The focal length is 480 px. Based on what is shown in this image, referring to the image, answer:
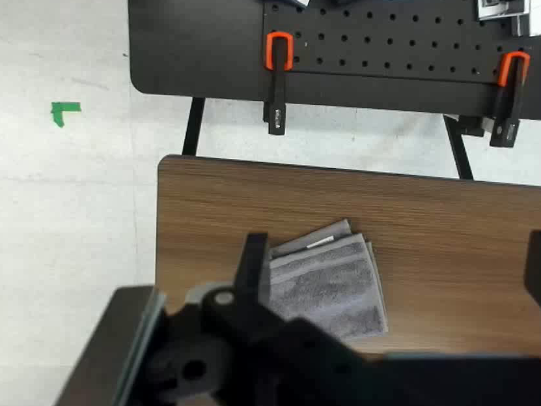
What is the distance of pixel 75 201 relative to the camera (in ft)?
4.425

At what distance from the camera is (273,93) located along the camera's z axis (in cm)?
59.5

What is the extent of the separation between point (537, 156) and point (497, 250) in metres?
0.760

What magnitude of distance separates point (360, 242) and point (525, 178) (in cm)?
89.5

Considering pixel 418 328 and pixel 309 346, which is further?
pixel 418 328

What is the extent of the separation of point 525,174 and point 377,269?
86.4 centimetres

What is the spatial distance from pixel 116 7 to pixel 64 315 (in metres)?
0.883

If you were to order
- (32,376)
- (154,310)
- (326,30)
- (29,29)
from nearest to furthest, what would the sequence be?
(154,310) → (326,30) → (29,29) → (32,376)

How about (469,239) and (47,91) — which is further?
(47,91)

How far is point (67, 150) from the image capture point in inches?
51.36

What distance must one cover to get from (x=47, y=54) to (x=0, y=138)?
0.253 meters

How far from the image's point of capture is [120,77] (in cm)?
124.3

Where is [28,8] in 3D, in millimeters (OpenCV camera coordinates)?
(-573, -464, 1203)

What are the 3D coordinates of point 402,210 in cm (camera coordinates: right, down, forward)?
(18.5, 1.0, 65.8)

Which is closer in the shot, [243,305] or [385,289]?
[243,305]

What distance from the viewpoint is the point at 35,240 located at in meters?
1.391

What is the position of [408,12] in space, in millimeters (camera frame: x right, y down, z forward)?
(170, -235, 570)

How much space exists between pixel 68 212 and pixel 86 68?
39.0cm

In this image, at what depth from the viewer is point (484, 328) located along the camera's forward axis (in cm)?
72.3

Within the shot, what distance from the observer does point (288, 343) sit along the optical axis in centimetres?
9.1

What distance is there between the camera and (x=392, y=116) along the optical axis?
125.0cm

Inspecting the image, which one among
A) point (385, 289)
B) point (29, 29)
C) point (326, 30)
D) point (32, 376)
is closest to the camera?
point (326, 30)

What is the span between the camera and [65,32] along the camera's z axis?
121.5cm
